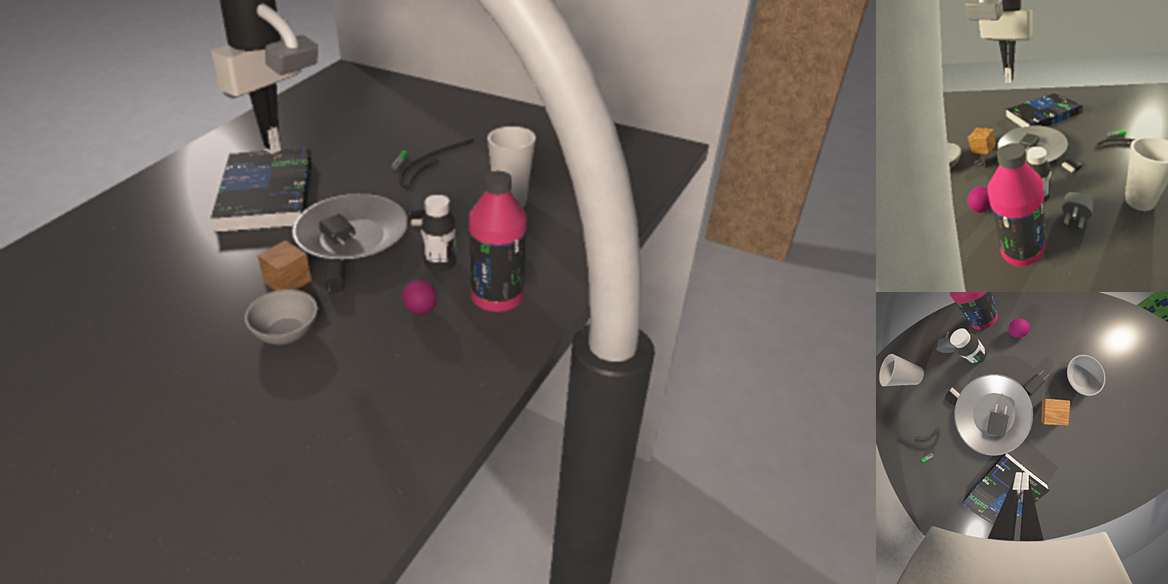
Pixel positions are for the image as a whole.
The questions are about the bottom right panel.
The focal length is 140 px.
The plate near 985,402: how far above or below the gripper axis, as the wrist camera sees it?
Options: down by 3 inches | up by 3 inches
Answer:
up by 3 inches
The plug near 952,397: how far above or below the gripper axis, as the wrist camera sees it?
Options: down by 4 inches | up by 4 inches
Answer:
up by 4 inches
The charger near 997,423: how far above or below the gripper axis, as the wrist camera sees it?
Options: up by 2 inches | down by 2 inches
Answer:
up by 2 inches
The bottle near 968,346: how far above or below the gripper axis, as the wrist camera sees it?
Options: up by 7 inches | down by 7 inches
Answer:
up by 7 inches
The bowl near 1086,375: how far above or below the gripper axis, as the wrist camera sees it?
Options: up by 6 inches | down by 6 inches
Answer:
up by 6 inches
